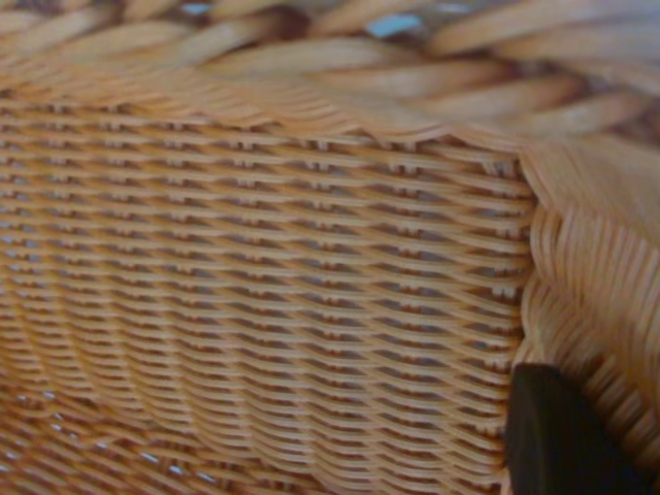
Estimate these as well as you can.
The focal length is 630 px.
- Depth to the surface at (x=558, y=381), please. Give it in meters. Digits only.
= 0.114
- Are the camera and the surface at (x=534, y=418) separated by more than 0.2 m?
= No.
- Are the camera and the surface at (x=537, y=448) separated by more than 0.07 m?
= Yes.
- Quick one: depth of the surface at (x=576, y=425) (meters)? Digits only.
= 0.099
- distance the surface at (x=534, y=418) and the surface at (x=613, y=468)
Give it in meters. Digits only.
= 0.018
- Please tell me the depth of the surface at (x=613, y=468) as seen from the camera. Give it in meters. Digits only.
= 0.088
